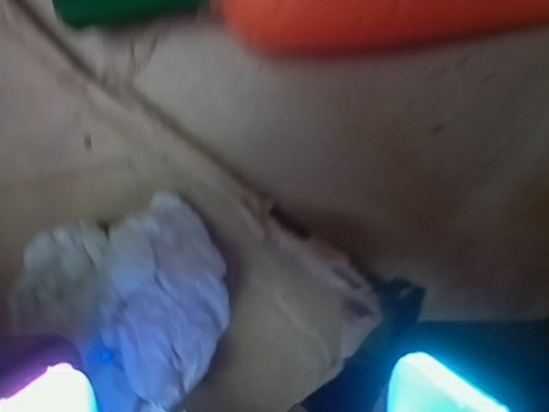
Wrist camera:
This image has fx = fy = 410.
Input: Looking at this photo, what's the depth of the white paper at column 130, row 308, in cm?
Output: about 8.5 cm
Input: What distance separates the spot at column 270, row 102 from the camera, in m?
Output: about 0.113 m
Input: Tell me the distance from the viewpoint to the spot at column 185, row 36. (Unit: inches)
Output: about 4.2 in
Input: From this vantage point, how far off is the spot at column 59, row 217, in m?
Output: about 0.108 m
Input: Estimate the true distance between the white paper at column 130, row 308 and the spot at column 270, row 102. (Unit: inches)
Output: about 2.6 in
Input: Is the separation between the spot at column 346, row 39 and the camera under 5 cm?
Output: no
